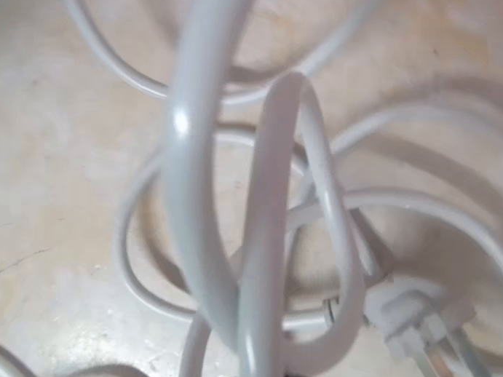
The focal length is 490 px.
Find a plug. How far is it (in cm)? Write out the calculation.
Position in the image: (421, 318)
Opposite edges: (397, 358), (474, 305)
Apparent span = √((474 - 397)² + (358 - 305)²) = 93 px
Physical span ≈ 3.7 cm
Distance = focal length · physical span / apparent span = 490 · 3.7 / 93 = 19.5 cm
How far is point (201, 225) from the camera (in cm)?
7.0
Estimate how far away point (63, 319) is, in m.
0.260
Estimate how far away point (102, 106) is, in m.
0.262
